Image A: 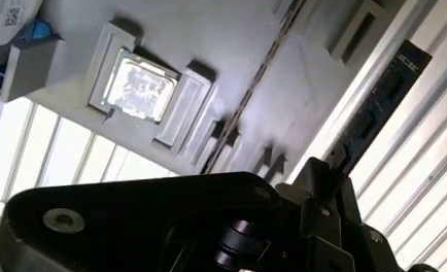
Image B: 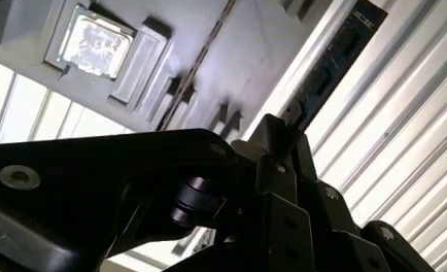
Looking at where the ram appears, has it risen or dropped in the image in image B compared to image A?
Risen.
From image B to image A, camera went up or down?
Up.
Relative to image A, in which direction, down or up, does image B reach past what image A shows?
Down.
